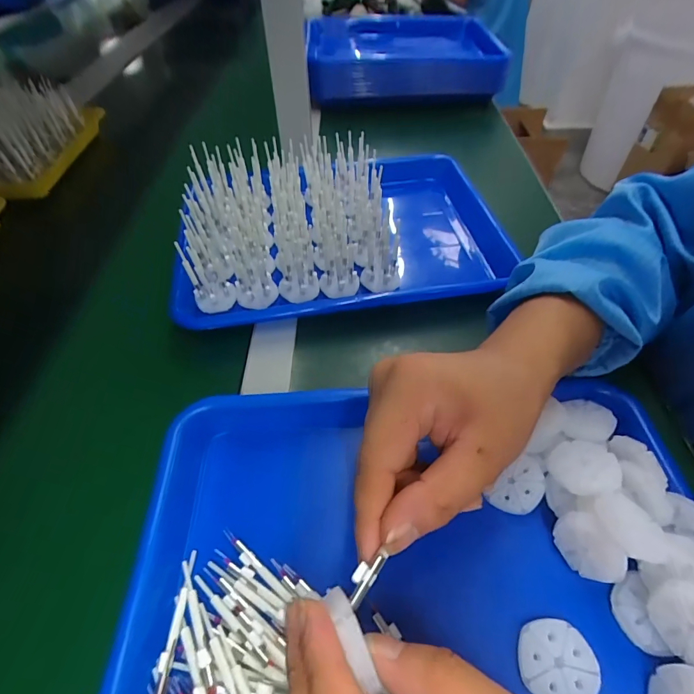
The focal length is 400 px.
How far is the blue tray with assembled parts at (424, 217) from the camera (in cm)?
43.1
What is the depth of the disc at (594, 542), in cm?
22.8
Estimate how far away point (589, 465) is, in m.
0.244
